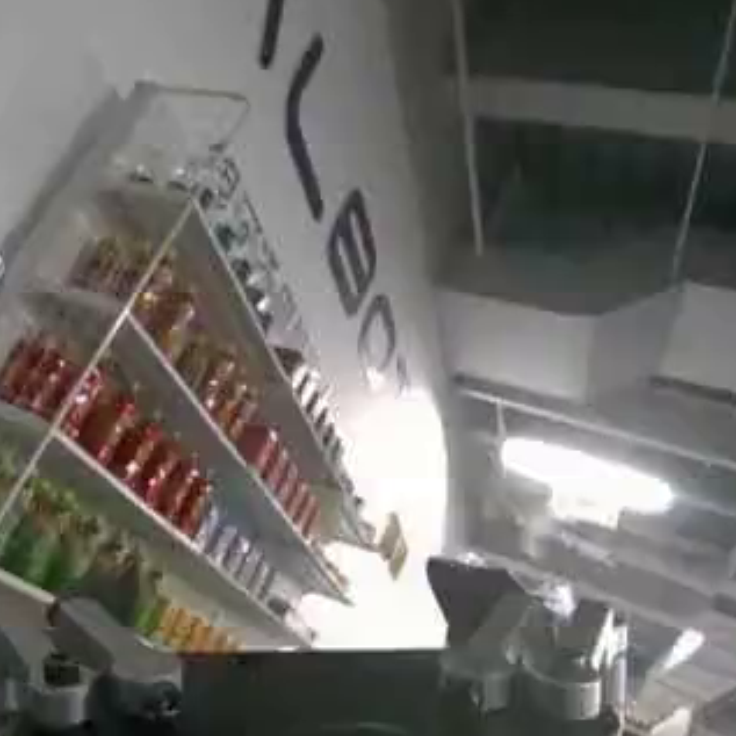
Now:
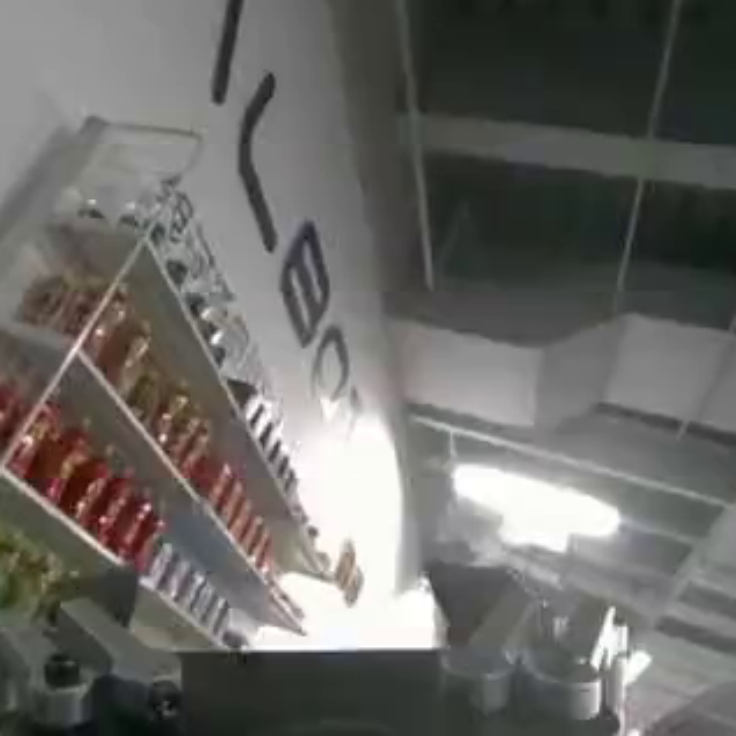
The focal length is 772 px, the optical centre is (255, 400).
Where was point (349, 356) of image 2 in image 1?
[396, 326]
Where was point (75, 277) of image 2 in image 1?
[124, 241]
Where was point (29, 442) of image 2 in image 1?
[80, 403]
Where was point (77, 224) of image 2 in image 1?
[126, 188]
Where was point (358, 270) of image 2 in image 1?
[406, 238]
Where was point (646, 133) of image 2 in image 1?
[710, 93]
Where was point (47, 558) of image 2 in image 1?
[97, 519]
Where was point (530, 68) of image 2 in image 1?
[587, 27]
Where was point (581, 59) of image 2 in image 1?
[642, 15]
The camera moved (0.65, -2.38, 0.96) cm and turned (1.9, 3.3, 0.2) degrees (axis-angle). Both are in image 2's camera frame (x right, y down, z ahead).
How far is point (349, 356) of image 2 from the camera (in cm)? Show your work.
Match in image 1: (396, 326)
Lens distortion: small
Corrected for the turn = (396, 326) rotated by (-1.9, -3.3, -0.2) degrees = (350, 352)
Disparity in y = 352 − 356 = -4 px, too small to triangulate
Estimated depth ≈ 465.1 cm
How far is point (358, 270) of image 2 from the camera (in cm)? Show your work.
Match in image 1: (406, 238)
Lens distortion: small
Corrected for the turn = (406, 238) rotated by (-1.9, -3.3, -0.2) degrees = (359, 266)
Disparity in y = 266 − 270 = -4 px, too small to triangulate
Estimated depth ≈ 440.9 cm
